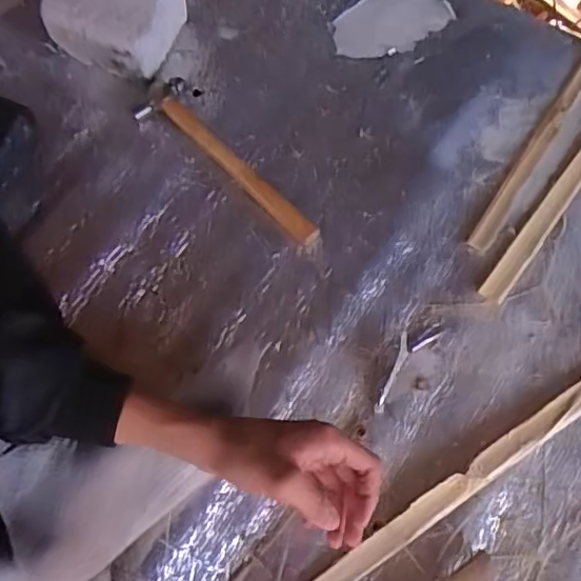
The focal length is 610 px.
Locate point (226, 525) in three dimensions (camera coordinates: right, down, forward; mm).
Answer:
(-58, 214, 550)

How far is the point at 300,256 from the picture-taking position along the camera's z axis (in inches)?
25.53

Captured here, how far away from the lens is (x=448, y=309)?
24.72 inches

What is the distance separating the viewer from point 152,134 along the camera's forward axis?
2.328 ft

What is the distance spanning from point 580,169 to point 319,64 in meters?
0.331

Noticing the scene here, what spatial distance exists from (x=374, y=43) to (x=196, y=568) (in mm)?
626

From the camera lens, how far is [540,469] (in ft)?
1.823

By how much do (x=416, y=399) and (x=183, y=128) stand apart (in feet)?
1.301

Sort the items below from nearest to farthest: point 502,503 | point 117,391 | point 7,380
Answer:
point 7,380
point 117,391
point 502,503

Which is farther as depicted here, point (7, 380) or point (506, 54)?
point (506, 54)

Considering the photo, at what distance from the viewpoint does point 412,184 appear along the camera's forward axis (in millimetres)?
679

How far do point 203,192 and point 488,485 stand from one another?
424 mm

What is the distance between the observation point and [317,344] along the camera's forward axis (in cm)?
61.1

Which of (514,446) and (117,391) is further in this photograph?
(514,446)

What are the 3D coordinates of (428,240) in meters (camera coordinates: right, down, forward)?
(0.150, -0.054, 0.662)

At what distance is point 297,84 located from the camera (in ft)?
2.453

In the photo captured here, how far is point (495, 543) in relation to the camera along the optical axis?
1.754 feet

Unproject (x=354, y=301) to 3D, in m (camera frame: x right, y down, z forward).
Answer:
(0.066, 0.012, 0.630)

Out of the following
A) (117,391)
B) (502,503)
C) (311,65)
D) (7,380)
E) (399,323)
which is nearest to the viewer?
(7,380)

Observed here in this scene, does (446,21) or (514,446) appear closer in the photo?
(514,446)

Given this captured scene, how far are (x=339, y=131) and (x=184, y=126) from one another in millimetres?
178

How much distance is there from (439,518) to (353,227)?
30.6 cm

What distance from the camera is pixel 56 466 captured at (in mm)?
502
